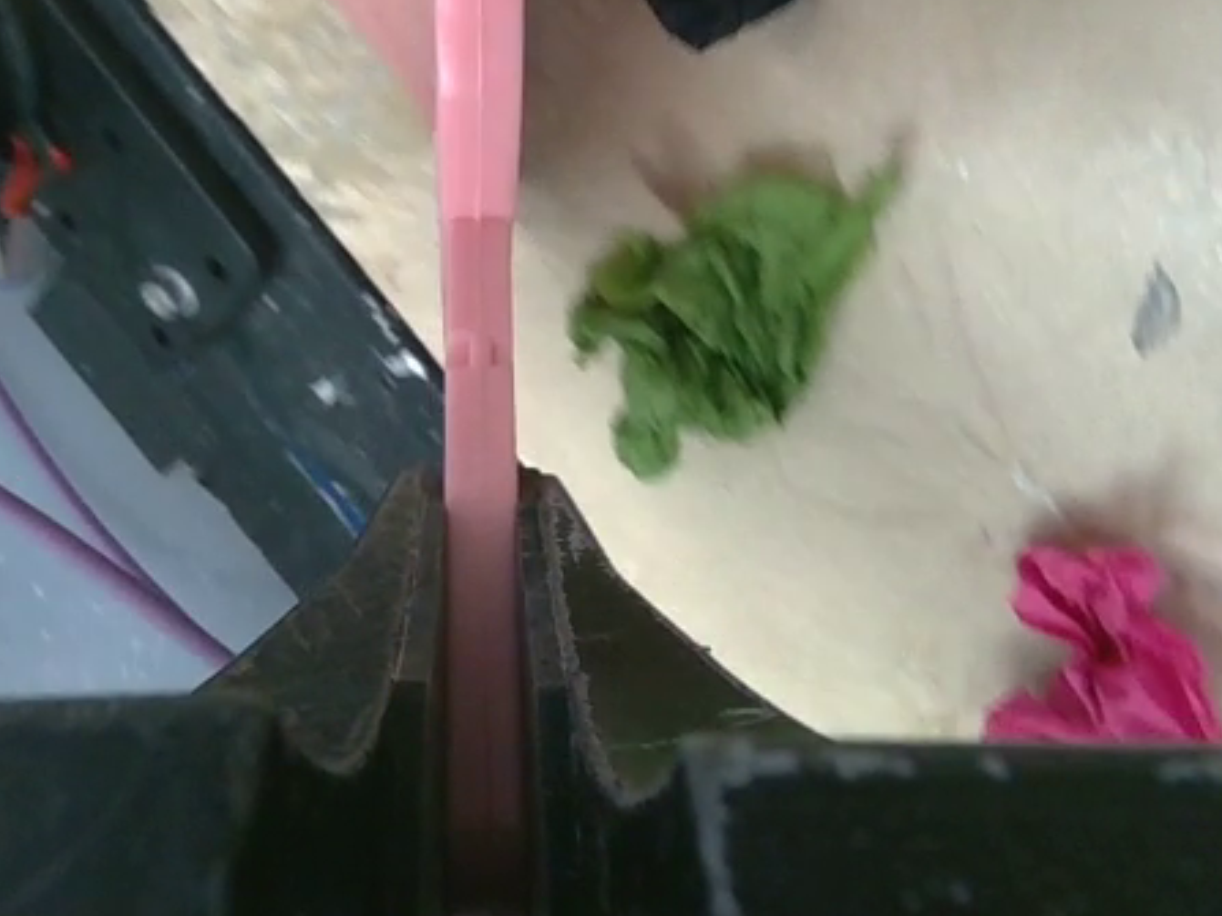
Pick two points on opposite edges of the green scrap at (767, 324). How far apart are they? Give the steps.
Physical size ≈ 4.0 cm
Opposite edges: (704, 197), (803, 395)
Size in the image = √((803 - 704)² + (395 - 197)²) = 221 px
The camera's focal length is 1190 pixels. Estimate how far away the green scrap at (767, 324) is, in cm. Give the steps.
Distance = focal length · physical size / size in the image = 1190 · 4.0 / 221 = 21.5 cm
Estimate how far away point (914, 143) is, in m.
0.190
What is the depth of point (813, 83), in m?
0.195
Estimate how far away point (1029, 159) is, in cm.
18.0
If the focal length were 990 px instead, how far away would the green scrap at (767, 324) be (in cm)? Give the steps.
Distance = focal length · physical size / size in the image = 990 · 4.0 / 221 = 17.9 cm
